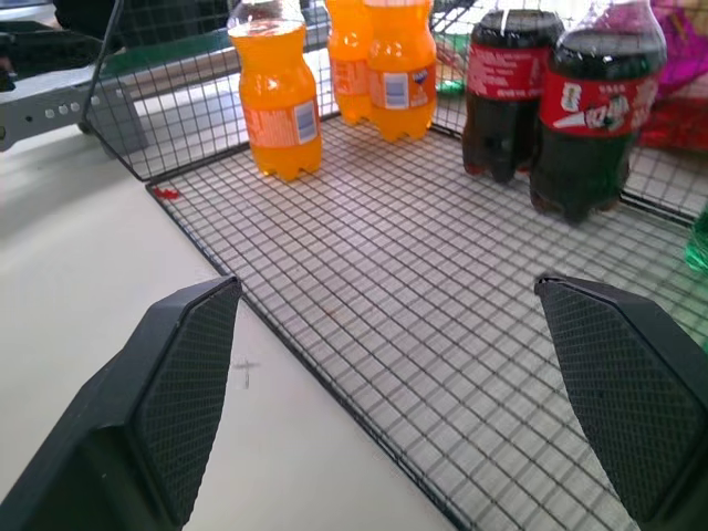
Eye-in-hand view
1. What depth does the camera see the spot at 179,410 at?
The spot at 179,410 appears at a camera distance of 68 millimeters.
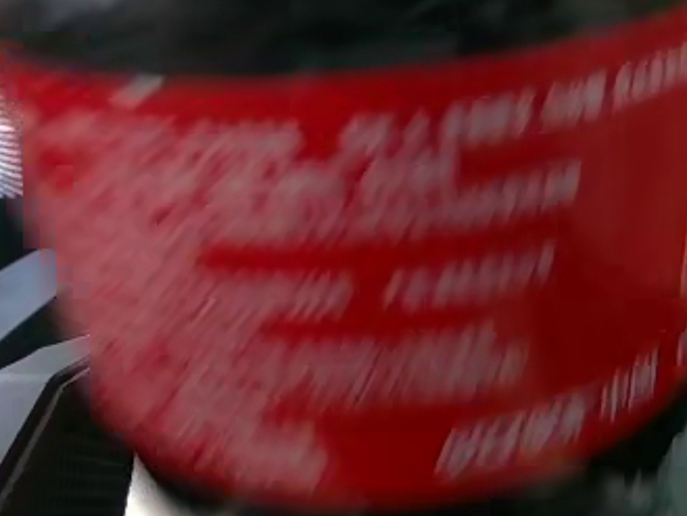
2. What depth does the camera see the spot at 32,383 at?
The spot at 32,383 appears at a camera distance of 73 millimeters.
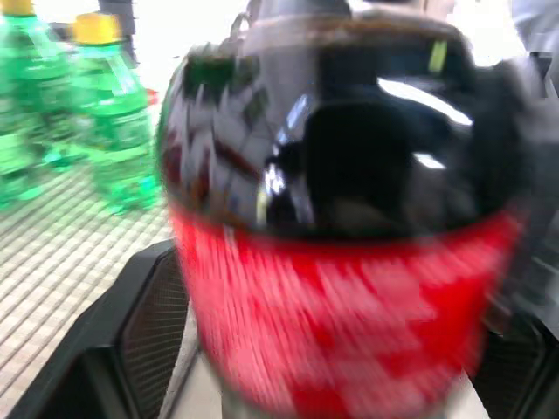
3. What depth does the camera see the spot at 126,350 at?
The spot at 126,350 appears at a camera distance of 58 millimeters.
